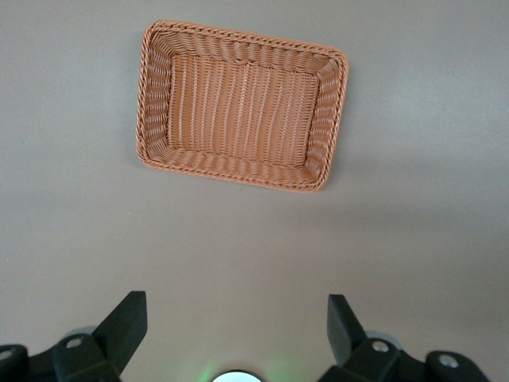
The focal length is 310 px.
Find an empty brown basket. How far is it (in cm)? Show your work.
Pixel: (150, 103)
Endpoints: (138, 90), (339, 123)
Span in pixels = √((339 - 138)² + (123 - 90)²) = 204 px
True span ≈ 34.7 cm
Distance = focal length · true span / span in pixels = 310 · 34.7 / 204 = 52.7 cm
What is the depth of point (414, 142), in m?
0.589
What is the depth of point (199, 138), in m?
0.593
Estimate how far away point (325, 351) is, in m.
0.689
